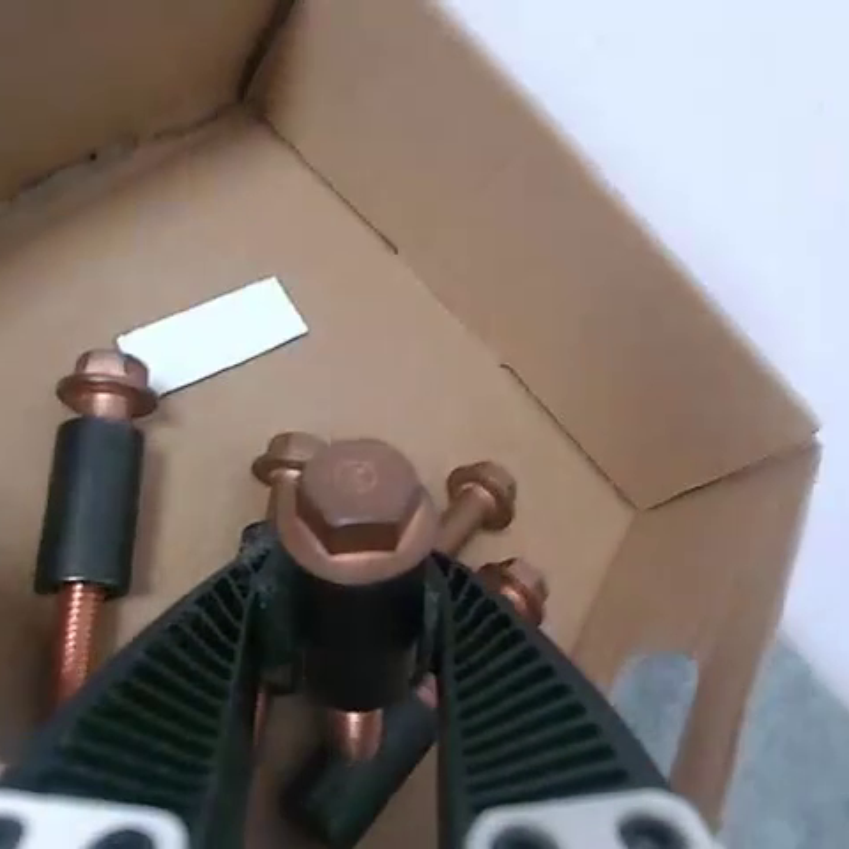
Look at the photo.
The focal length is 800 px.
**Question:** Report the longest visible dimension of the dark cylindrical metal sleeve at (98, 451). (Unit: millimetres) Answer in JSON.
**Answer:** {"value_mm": 33}

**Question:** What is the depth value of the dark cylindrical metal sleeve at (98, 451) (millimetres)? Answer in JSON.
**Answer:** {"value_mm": 161}

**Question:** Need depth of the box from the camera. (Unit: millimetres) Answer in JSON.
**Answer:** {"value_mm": 193}

